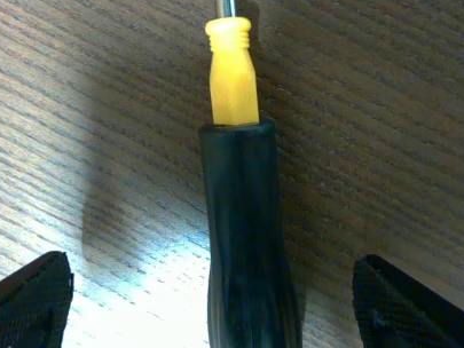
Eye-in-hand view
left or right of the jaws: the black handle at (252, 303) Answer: For the black handle at (252, 303), it's right.
